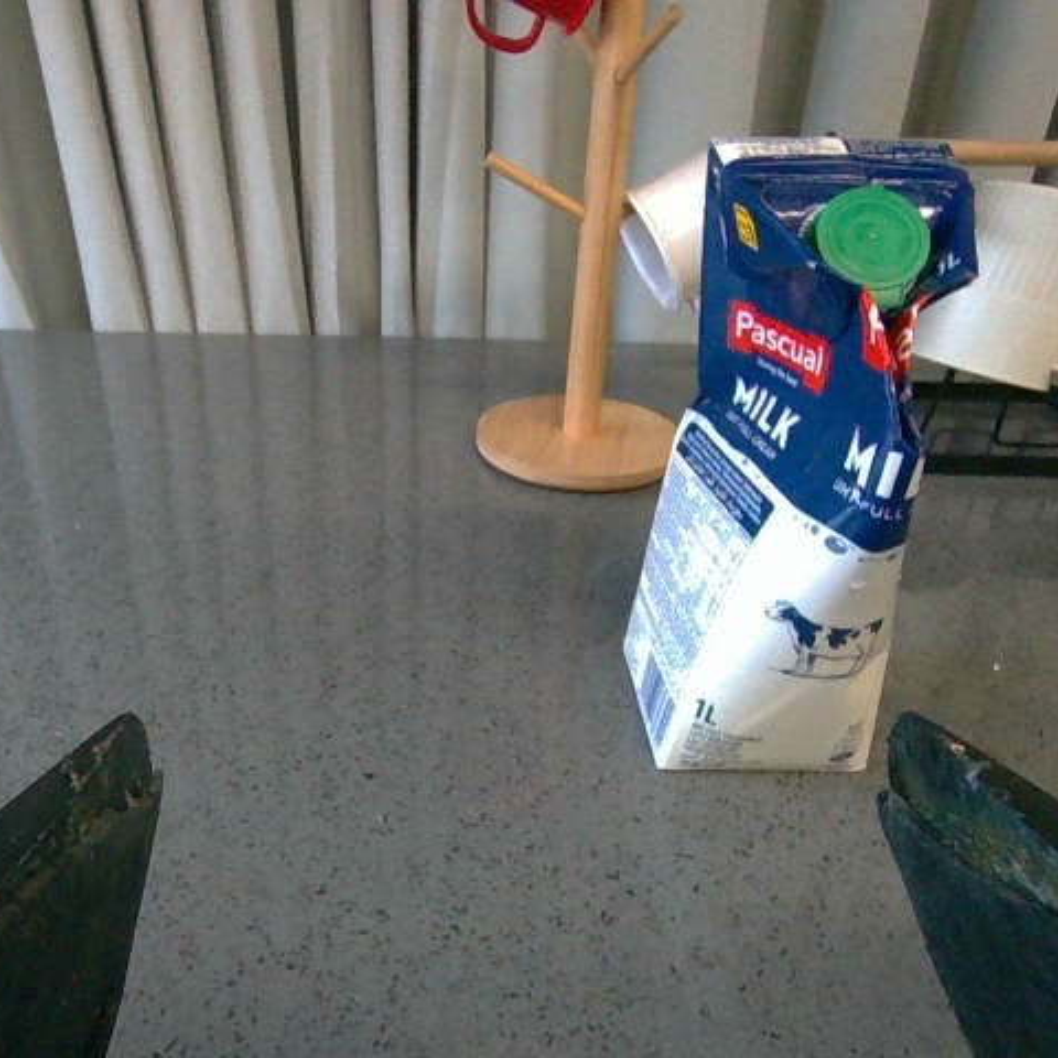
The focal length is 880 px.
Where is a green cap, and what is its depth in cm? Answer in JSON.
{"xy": [869, 232], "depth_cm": 23.0}
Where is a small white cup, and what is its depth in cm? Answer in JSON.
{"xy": [1045, 241], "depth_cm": 45.4}
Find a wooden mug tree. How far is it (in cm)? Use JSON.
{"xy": [580, 441], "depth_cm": 53.6}
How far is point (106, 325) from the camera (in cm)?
76.9
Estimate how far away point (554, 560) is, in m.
0.43
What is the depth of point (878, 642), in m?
0.26
